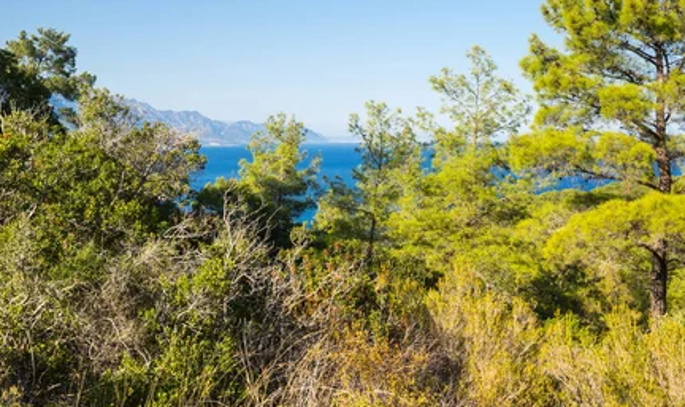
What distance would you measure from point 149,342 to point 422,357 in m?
2.90

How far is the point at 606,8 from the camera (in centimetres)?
1216

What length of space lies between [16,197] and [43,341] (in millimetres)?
3677

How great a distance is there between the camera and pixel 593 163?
39.4ft

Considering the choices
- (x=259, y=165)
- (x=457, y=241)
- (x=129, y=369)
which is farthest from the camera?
(x=259, y=165)

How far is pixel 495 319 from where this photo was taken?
24.3 ft

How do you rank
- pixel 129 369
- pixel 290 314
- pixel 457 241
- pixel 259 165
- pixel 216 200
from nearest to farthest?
1. pixel 129 369
2. pixel 290 314
3. pixel 457 241
4. pixel 216 200
5. pixel 259 165

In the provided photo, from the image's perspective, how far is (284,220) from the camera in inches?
937

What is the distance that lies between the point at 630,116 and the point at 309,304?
908 centimetres

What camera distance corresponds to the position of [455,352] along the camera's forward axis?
6.95 meters

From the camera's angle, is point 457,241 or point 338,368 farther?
point 457,241

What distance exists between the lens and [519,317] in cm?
885

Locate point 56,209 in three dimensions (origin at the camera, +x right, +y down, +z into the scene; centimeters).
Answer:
(-428, 9, 738)

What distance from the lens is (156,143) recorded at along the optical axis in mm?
15481

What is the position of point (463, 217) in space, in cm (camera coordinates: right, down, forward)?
(360, 41, 1520)

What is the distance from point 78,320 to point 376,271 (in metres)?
5.17

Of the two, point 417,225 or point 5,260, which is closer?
point 5,260

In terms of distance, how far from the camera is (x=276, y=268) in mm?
6701

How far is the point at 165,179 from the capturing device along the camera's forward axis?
1280cm

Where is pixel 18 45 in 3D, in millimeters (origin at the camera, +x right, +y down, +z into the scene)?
(-19191, -9372, 28586)

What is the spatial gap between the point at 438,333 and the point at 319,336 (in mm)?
1989

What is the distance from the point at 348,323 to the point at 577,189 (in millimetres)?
9470

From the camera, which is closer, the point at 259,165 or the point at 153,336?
the point at 153,336
